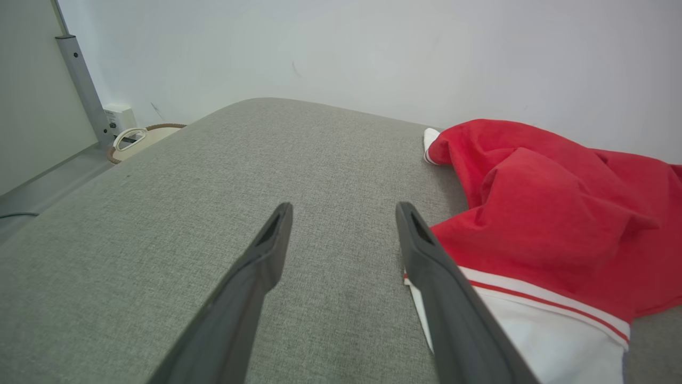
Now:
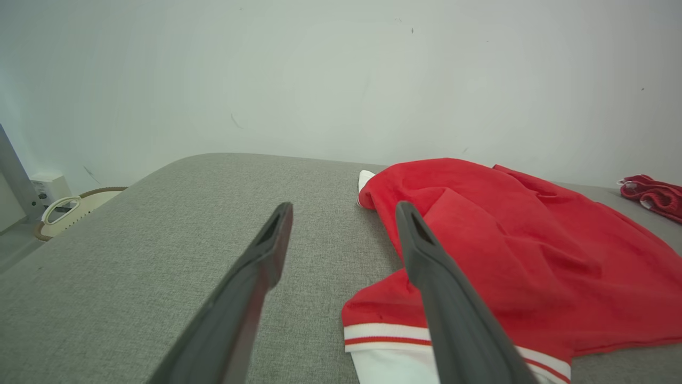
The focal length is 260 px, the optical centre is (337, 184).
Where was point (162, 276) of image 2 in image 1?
[241, 196]
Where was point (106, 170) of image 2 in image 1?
[170, 107]
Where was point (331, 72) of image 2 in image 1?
[402, 23]
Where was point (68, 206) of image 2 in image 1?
[134, 137]
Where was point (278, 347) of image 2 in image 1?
[352, 272]
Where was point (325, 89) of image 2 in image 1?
[393, 41]
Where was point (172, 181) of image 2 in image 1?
[241, 116]
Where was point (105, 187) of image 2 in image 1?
[167, 123]
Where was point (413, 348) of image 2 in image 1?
[486, 295]
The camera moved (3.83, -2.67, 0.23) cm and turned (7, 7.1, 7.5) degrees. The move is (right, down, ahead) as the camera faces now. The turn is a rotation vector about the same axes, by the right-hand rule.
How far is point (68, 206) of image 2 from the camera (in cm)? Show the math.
Same point in image 1: (134, 137)
Lens distortion: too large to triangulate
Depth by eye ≈ 62.0 cm
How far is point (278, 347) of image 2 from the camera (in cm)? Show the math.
Same point in image 1: (352, 272)
Lens distortion: small
With the camera's turn undone = (352, 272) rotated by (-7, -7.1, -7.5) degrees = (334, 308)
Parallax in x = 334 - 278 = 56 px
Pixels from centre = 334 - 337 = -3 px
Depth = (focal length · move right - pixels from centre · move ahead) / parallax = (260 · 3.83 - (-3) · 0.23) / 56 = (995.8 - (-0.69)) / 56 = 996.49 / 56 = 17.8 cm
